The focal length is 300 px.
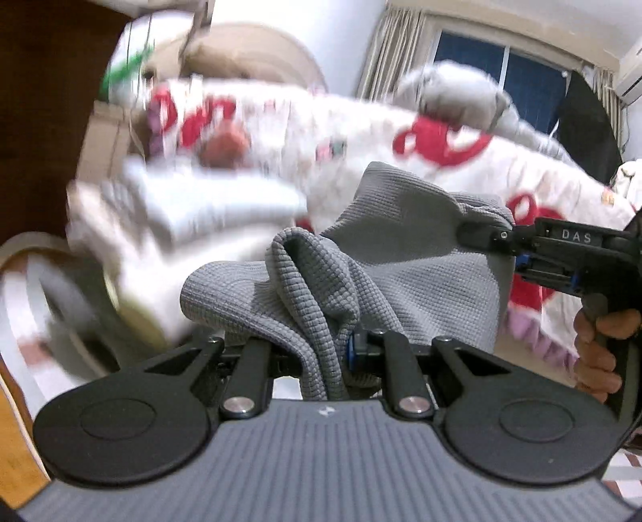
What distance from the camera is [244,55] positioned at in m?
1.128

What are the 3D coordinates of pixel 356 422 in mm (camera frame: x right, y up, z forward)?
(7, -36, 57)

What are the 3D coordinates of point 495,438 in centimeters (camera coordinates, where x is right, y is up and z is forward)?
(3.5, -3.7, 4.5)

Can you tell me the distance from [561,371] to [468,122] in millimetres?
642

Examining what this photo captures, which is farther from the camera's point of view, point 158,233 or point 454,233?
point 158,233

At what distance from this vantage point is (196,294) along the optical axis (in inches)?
4.53

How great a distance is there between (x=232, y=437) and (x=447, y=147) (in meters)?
0.711

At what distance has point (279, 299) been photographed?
0.382 feet

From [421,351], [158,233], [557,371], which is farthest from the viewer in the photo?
[557,371]

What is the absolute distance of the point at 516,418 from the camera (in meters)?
0.049

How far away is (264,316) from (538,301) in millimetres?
603

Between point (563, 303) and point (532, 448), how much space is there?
0.641 m

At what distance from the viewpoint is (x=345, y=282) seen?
11.9 cm

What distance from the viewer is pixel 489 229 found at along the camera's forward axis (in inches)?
9.01

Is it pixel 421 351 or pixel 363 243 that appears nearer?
pixel 421 351

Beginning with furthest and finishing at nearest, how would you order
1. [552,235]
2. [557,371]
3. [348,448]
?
[557,371], [552,235], [348,448]

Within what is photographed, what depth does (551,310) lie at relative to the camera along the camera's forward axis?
19.21 inches

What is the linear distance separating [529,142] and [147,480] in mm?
891

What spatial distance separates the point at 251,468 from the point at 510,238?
0.849 feet

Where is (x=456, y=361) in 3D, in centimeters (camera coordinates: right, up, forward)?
(3.9, -3.2, 8.0)

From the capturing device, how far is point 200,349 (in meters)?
0.089

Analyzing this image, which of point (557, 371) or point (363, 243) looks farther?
point (557, 371)

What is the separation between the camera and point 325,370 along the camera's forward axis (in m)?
0.111
